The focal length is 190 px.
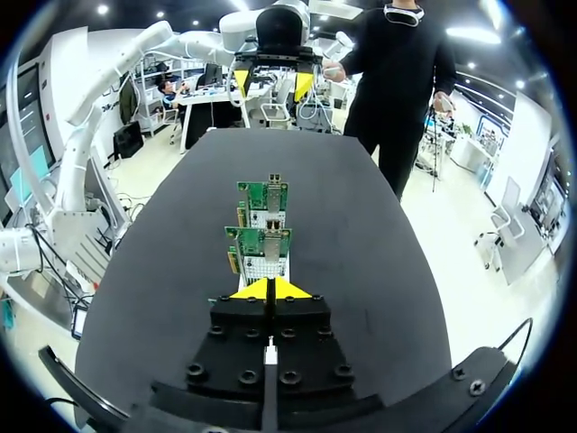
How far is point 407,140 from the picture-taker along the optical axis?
0.730 m

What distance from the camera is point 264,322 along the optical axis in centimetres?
7.0

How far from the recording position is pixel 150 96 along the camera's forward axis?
262.5 cm

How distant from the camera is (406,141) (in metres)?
0.736

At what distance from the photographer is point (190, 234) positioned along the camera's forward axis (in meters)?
0.358

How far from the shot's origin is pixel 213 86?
2214 mm

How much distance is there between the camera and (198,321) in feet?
0.766

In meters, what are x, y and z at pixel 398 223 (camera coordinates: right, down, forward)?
(0.282, 0.030, 0.385)

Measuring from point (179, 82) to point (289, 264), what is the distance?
479.6cm

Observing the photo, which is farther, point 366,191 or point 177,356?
point 366,191

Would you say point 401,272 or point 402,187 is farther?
point 402,187

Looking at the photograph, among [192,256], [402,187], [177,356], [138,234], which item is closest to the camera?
[177,356]

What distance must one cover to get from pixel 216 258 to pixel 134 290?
17.7 centimetres

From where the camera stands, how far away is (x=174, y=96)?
2.201 metres

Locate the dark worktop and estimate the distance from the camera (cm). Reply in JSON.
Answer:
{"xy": [361, 226], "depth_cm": 37.9}

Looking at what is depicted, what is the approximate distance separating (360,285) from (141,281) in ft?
1.272

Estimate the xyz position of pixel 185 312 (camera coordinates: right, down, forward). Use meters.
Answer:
(-0.144, 0.159, 0.240)

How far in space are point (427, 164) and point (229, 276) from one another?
3.422 meters
